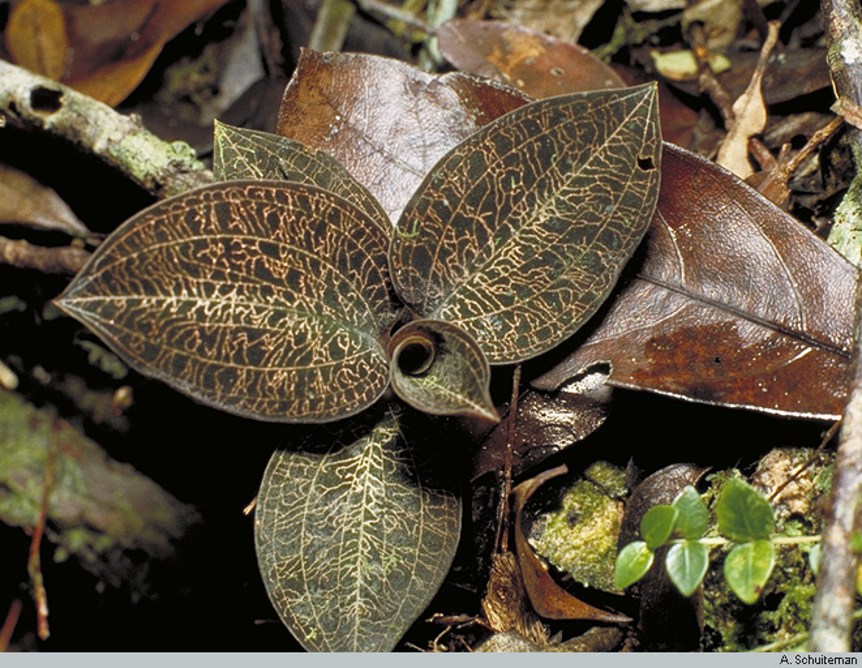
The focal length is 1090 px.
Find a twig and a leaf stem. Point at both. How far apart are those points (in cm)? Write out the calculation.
Twig: pixel (38, 542), depth ≈ 21.3 cm
Leaf stem: pixel (733, 542), depth ≈ 16.1 cm
Difference across the image ≈ 12.2 cm
Depth difference = 21.3 - 16.1 = 5.2 cm
Distance = sqrt(difference across the image^2 + depth difference^2) = sqrt(12.2^2 + 5.2^2) = 13.3 cm
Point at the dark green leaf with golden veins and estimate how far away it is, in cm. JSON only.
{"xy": [248, 299], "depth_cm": 16.4}
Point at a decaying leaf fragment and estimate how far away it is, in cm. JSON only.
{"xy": [727, 304], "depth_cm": 17.8}
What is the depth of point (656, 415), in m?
0.186
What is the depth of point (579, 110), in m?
0.167
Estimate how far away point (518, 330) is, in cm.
17.4
